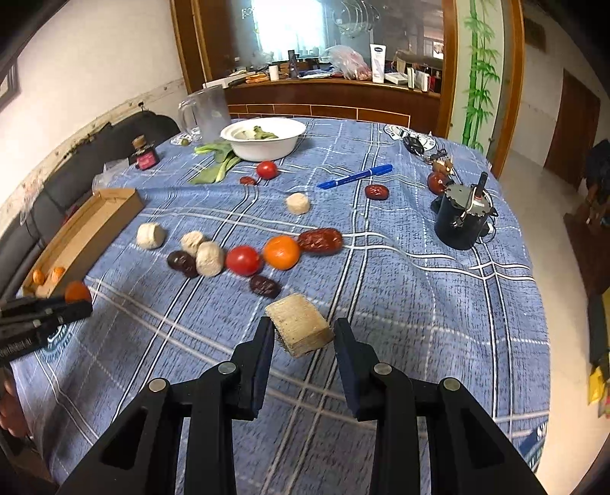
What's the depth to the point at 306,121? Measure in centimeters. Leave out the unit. 51.1
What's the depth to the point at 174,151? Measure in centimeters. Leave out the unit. 51.2
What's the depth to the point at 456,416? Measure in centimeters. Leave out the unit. 4.6
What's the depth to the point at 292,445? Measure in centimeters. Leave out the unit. 12.4
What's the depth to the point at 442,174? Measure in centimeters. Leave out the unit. 28.3
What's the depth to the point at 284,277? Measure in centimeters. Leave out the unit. 21.9
